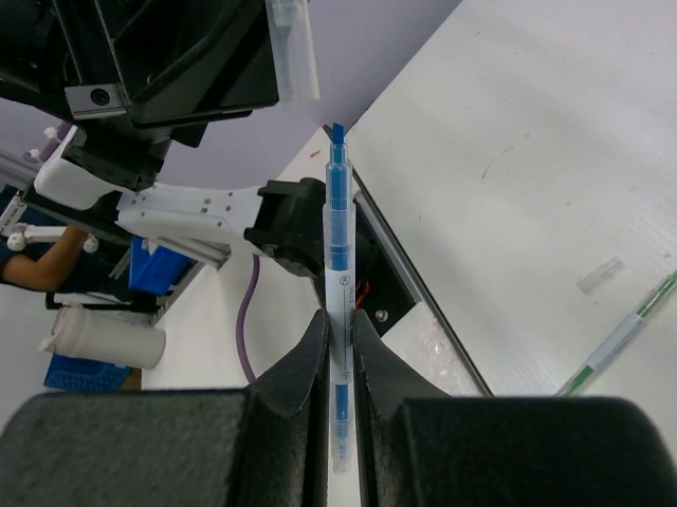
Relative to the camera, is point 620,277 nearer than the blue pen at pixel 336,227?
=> Nope
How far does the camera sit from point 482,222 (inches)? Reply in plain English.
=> The distance between the lens and point 482,222 is 16.0 inches.
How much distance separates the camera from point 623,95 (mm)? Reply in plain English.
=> The depth of point 623,95 is 353 millimetres.
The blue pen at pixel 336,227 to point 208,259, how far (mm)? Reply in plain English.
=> The direct distance between the blue pen at pixel 336,227 and point 208,259 works out to 674 millimetres.
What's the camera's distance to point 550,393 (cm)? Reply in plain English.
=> In camera coordinates, point 550,393 has a depth of 3.4 centimetres.
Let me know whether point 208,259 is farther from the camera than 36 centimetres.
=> Yep
